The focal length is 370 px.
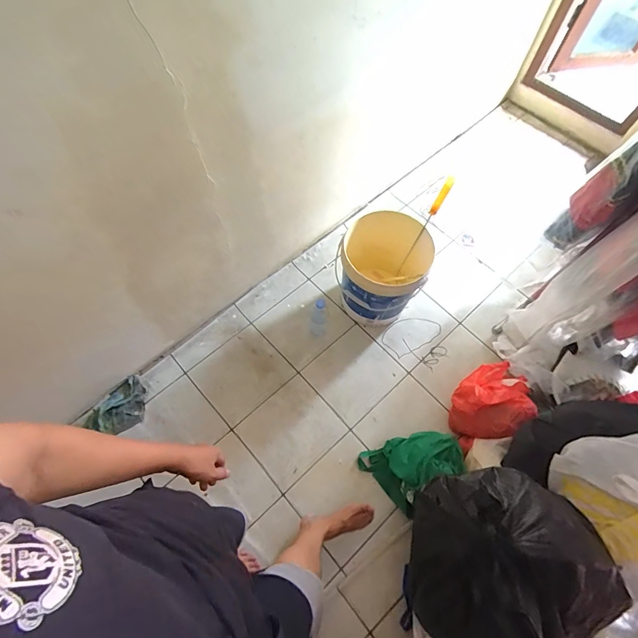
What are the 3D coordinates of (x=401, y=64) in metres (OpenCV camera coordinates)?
(0.302, -0.928, 1.357)

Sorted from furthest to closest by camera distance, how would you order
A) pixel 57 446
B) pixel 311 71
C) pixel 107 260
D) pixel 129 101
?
pixel 107 260 > pixel 311 71 > pixel 129 101 > pixel 57 446

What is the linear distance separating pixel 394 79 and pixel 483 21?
21.49 inches

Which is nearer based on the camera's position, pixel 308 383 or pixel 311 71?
pixel 311 71

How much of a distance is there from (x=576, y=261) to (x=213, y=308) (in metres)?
1.291

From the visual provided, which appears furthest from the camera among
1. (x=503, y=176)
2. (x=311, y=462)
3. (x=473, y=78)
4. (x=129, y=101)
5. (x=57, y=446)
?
(x=503, y=176)

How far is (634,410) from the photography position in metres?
1.010

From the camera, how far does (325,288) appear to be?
1.631m

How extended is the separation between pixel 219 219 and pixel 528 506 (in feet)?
3.760

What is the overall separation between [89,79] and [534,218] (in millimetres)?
2093

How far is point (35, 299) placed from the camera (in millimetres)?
1204

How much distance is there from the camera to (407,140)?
1657 mm

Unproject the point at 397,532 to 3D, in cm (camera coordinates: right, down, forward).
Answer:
(25.8, 69.9, 121.8)

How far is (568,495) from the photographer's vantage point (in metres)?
0.968

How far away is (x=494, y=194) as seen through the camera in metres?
2.037

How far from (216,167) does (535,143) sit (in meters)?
1.895

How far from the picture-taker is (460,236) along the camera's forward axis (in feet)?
5.757

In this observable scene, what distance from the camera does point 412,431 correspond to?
1.362 m

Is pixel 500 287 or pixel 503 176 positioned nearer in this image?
pixel 500 287

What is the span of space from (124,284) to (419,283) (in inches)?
39.14

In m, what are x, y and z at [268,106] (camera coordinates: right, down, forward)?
(-0.142, -0.600, 1.052)

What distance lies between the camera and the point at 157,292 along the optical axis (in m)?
1.335
